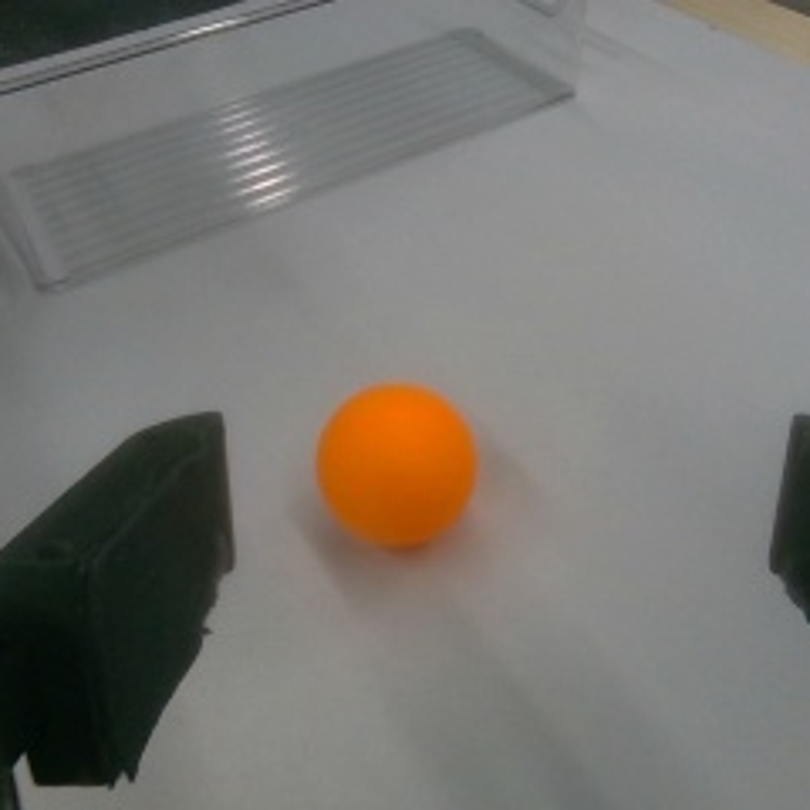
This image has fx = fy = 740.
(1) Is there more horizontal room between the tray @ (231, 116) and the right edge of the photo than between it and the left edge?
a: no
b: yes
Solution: b
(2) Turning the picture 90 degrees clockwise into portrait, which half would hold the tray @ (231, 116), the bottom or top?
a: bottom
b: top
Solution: b
